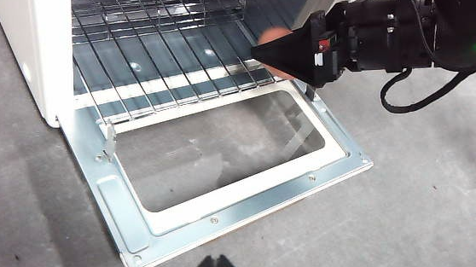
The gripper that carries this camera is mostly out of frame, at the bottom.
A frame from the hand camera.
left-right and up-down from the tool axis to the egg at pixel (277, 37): 6.4 cm right, 6.2 cm up
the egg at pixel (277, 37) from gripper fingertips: 34.3 cm
